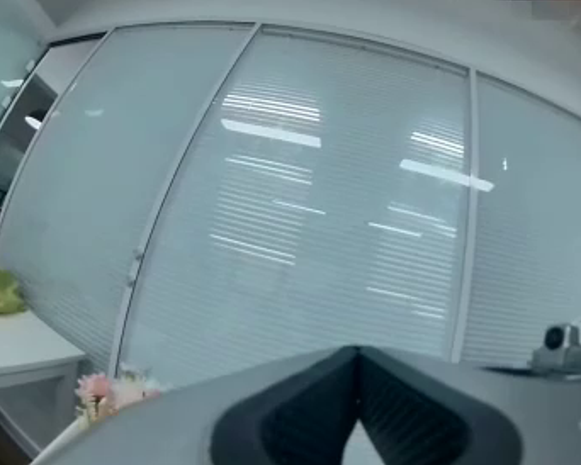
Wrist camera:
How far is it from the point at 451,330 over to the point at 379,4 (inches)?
66.2

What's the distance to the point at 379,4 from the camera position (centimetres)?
108.3

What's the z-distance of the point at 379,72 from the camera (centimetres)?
98.3

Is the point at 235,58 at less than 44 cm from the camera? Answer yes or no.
no

